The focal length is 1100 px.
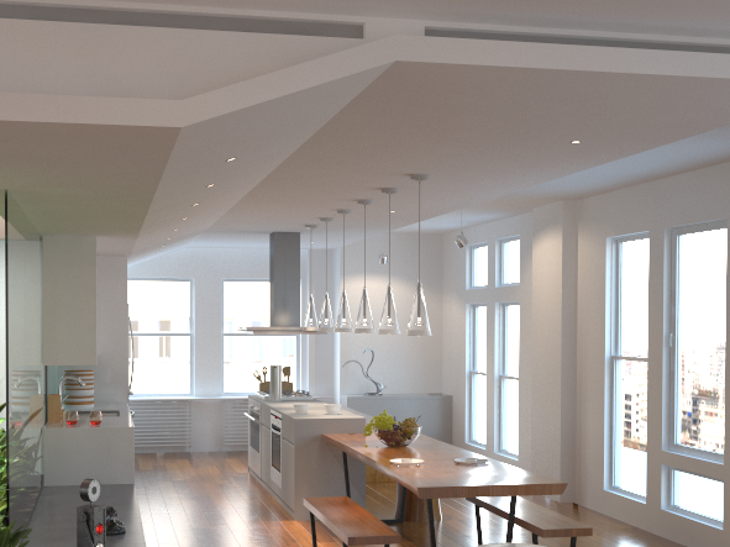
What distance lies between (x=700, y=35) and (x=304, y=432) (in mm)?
5378

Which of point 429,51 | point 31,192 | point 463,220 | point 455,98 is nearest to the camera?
point 429,51

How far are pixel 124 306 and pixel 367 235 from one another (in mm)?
2619

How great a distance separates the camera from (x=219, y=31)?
3.85m

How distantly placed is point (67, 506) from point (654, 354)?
4488 mm

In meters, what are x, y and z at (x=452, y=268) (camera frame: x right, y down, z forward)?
(1.06, -0.05, 13.32)

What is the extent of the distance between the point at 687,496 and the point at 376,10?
541 cm

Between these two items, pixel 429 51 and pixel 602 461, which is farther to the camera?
pixel 602 461

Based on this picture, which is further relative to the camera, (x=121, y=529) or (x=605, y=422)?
(x=605, y=422)

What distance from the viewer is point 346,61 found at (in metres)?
3.81

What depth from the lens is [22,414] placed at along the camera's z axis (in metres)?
6.23

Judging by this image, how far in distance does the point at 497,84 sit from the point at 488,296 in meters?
7.93

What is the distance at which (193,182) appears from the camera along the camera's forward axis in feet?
18.5

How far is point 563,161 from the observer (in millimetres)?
6234

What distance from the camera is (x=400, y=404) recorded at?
1306cm

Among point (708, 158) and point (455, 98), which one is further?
point (708, 158)

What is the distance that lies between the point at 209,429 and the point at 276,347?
1326 millimetres

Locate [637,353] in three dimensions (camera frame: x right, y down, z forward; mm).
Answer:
(2216, 656, 8940)

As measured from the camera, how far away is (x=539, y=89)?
4332 millimetres

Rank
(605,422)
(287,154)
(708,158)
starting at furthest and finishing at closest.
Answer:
1. (605,422)
2. (708,158)
3. (287,154)

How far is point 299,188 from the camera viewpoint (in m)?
7.48

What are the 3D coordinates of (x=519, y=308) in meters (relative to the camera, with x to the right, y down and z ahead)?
(1.57, 0.36, 11.17)

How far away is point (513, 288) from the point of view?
37.2 ft
